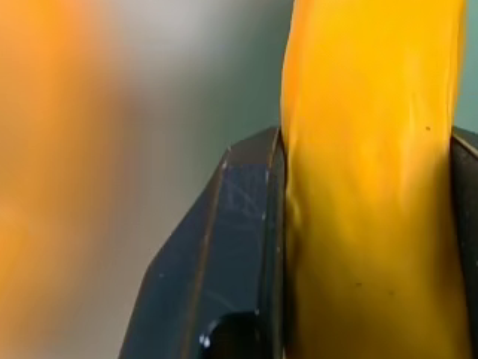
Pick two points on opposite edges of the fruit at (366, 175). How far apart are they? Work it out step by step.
True span ≈ 2.3 cm
Edge pixels: (288, 179), (449, 171)
Span in the image = √((449 - 288)² + (179 - 171)²) = 161 px
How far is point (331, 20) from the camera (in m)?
0.089
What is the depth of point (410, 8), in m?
0.092
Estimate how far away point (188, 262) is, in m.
0.064
